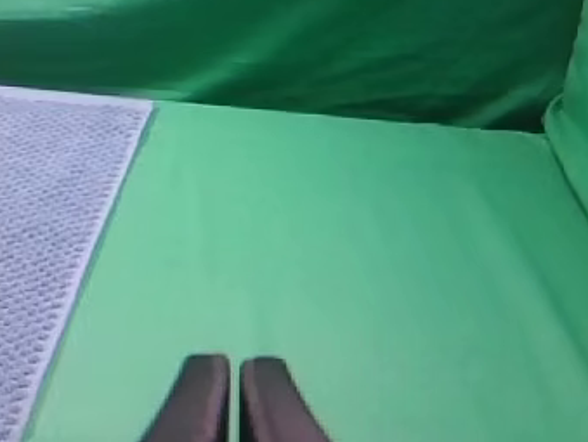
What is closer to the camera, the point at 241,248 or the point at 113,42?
the point at 241,248

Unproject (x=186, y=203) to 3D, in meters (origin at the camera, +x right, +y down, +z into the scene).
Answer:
(-0.078, -0.013, 0.619)

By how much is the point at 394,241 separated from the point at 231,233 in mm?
113

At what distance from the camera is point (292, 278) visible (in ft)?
1.855

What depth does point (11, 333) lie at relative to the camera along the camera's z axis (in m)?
0.505

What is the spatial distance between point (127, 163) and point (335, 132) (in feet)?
0.573

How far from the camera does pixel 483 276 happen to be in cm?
58.2

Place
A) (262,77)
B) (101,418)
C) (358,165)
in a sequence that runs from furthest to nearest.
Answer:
(262,77) > (358,165) > (101,418)

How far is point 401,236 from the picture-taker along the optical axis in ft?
1.994

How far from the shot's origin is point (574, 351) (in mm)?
535

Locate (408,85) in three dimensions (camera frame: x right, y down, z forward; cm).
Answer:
(9.9, -11.8, 75.0)

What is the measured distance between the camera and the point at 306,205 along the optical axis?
0.628 metres

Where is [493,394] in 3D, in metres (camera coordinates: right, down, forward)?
(0.112, 0.097, 0.503)

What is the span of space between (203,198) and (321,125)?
0.142m

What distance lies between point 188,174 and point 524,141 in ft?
0.913

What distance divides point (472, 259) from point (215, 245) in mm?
174

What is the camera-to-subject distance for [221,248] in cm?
58.3

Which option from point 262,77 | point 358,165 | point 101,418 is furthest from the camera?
point 262,77

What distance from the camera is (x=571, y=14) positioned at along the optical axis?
0.700 meters

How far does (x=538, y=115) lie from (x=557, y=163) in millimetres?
74

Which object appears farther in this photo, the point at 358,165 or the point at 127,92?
the point at 127,92

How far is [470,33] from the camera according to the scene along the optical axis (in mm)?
716

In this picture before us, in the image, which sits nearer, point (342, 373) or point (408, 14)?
point (342, 373)
